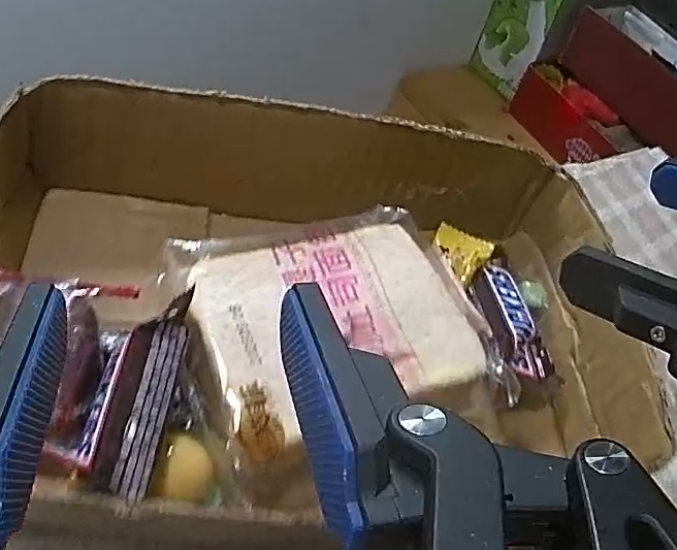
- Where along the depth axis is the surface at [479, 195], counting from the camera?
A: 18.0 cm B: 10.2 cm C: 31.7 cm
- C
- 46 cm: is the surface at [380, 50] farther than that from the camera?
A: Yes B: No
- A
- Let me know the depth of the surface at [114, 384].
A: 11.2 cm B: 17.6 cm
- B
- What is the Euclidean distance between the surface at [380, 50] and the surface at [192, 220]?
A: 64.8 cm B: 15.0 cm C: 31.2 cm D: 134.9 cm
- A
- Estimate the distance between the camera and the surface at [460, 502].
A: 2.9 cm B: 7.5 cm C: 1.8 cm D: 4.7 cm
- B
